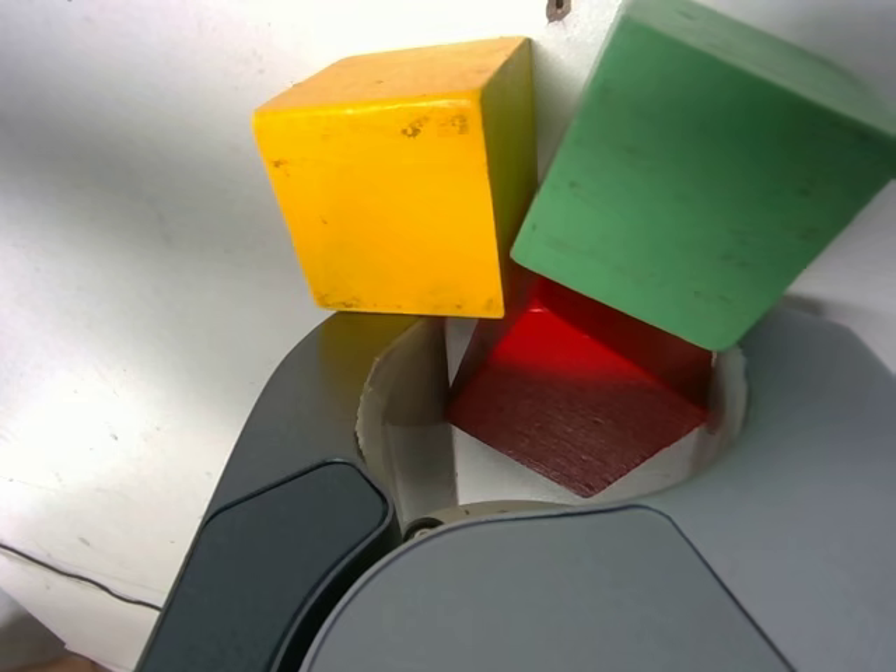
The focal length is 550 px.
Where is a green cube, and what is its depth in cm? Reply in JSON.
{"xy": [720, 153], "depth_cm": 6.7}
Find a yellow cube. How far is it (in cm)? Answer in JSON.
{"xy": [399, 153], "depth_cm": 8.1}
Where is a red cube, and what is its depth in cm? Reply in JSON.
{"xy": [583, 391], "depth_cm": 10.4}
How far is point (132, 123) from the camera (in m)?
0.147
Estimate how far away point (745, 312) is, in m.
0.079
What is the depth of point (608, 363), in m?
0.098
